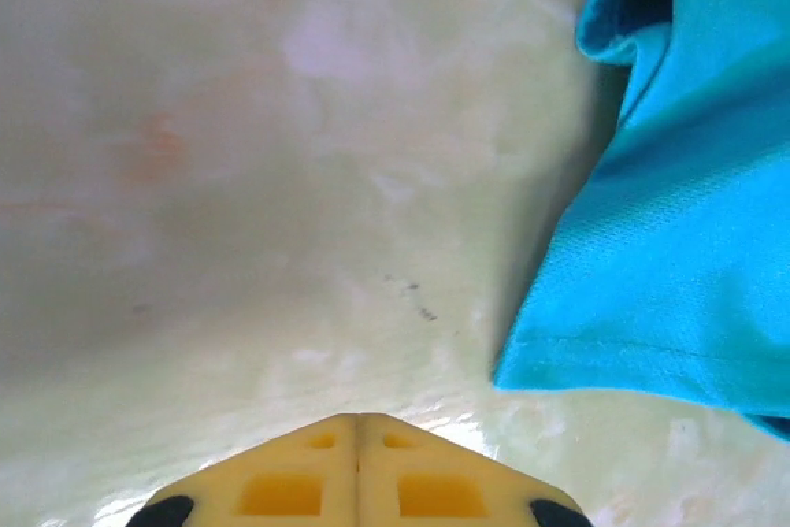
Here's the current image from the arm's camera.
Query: Figure out whether the teal cloth near <660, 292> lies left or right of the hand. Reply in plain English.
Result: Should be right.
